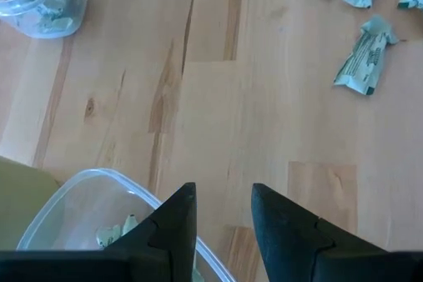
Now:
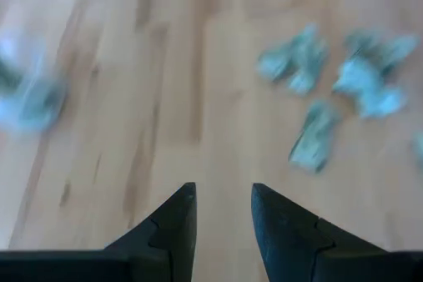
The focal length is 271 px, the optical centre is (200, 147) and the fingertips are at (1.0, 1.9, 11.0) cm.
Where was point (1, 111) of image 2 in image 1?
[19, 14]
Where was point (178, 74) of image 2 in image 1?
out of view
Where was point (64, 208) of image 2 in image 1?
[88, 124]
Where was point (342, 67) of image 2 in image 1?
out of view
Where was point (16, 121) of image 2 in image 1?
[36, 27]
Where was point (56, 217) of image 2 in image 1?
[80, 132]
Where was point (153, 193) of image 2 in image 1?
[180, 116]
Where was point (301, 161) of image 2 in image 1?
[349, 85]
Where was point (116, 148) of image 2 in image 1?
[142, 64]
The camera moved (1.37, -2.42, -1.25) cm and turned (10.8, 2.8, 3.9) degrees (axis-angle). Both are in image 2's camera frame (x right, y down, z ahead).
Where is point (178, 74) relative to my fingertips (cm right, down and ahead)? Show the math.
Match in image 1: out of view, so can't triangulate
Depth by eye ≈ 27.7 cm
Right of the camera = (x - centre x) · depth / focal length = (178 - 200) · 27.7 / 271 = -2.2 cm
Down from the camera = (y - centre y) · depth / focal length = (74 - 147) · 27.7 / 271 = -7.5 cm
Offset = (right, down, depth) - fingertips = (-2.2, -7.5, 27.7) - (1.0, 1.9, 11.0) = (-3.2, -9.4, 16.7) cm
Between the fingers? no
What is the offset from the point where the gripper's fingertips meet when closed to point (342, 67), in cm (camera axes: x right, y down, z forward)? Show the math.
Match in image 1: out of view, so can't triangulate
Depth by eye ≈ 23.0 cm
Right of the camera ≈ 12.2 cm
Down from the camera ≈ -6.9 cm
Offset = (right, down, depth) - fingertips = (12.2, -6.9, 23.0) - (1.0, 1.9, 11.0) = (11.2, -8.8, 12.0) cm
Between the fingers? no
